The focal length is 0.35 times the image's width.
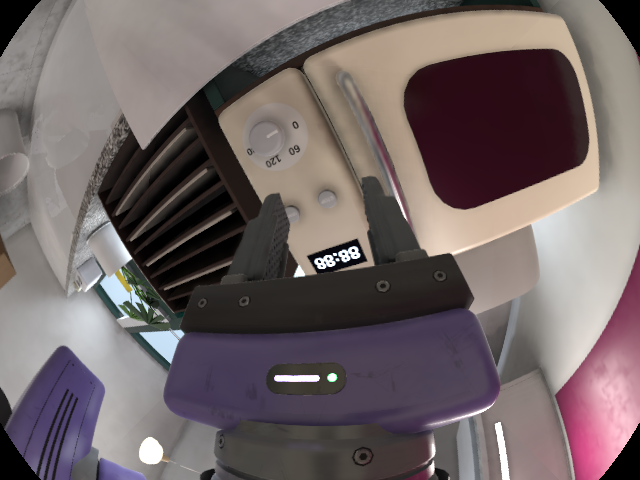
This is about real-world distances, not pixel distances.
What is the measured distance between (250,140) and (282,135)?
2.9 centimetres

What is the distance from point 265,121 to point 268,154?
0.029 metres

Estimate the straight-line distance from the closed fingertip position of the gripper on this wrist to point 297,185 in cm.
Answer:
6.6

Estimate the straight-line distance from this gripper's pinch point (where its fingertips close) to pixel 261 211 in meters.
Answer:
0.044

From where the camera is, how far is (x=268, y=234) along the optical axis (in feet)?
0.365

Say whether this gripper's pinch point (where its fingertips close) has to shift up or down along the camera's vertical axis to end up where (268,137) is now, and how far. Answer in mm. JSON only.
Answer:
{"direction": "up", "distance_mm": 59}

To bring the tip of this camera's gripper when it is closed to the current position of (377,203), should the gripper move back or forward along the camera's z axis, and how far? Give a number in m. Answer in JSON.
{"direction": "back", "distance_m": 0.040}

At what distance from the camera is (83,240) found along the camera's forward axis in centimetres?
46.0

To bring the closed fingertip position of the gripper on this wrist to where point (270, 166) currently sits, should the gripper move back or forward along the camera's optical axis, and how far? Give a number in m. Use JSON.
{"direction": "forward", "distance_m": 0.050}

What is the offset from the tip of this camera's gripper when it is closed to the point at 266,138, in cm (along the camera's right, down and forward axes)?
(-4.7, -5.8, 1.6)

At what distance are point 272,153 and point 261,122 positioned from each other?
2.9cm

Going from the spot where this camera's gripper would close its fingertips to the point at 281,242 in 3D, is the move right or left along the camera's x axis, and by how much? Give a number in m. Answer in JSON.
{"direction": "left", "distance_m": 0.026}

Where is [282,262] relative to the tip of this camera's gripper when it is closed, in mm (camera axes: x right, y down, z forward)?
(-24, 39, -25)

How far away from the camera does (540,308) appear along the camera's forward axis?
1.255ft

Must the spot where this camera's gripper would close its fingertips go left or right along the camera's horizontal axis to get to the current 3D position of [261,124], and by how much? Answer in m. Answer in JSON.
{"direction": "left", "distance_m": 0.051}

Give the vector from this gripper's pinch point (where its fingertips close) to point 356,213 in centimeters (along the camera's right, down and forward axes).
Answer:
(3.3, 0.1, 6.0)

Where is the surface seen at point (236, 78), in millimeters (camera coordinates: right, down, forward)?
(-126, -244, 257)

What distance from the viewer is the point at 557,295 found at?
0.977 ft

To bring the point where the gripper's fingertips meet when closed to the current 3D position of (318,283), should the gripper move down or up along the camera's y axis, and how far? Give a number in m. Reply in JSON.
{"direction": "down", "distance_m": 0.040}

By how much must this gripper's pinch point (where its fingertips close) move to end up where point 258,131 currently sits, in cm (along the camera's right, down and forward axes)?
(-5.4, -6.4, 1.4)
